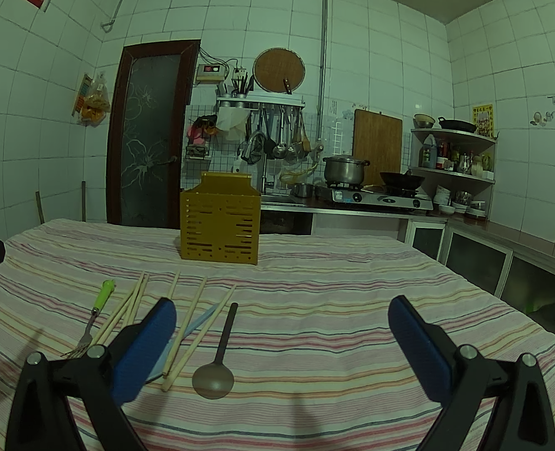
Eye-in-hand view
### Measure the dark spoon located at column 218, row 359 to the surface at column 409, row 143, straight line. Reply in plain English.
From the dark spoon located at column 218, row 359 to the surface at column 409, row 143 it is 215cm.

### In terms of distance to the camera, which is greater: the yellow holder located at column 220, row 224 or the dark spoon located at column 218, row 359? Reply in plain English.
When the yellow holder located at column 220, row 224 and the dark spoon located at column 218, row 359 are compared by camera distance, the farther is the yellow holder.

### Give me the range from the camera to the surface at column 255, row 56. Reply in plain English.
The z-distance from the camera to the surface at column 255, row 56 is 156cm.

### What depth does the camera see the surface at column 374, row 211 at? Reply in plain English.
The surface at column 374, row 211 is at a depth of 132cm.

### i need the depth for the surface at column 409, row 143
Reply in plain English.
The estimated depth of the surface at column 409, row 143 from the camera is 185cm.

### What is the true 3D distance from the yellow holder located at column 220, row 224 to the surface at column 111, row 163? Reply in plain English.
A straight line from the yellow holder located at column 220, row 224 to the surface at column 111, row 163 would be 170cm long.

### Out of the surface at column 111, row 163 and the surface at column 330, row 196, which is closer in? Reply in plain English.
Depth-wise, of the surface at column 111, row 163 and the surface at column 330, row 196, the nearer is the surface at column 330, row 196.

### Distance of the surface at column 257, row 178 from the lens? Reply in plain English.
The scene depth at the surface at column 257, row 178 is 173cm.

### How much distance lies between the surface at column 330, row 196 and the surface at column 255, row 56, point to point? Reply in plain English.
The distance from the surface at column 330, row 196 to the surface at column 255, row 56 is 118cm.

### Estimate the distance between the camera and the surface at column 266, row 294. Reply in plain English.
Measured from the camera, the surface at column 266, row 294 is 36cm away.

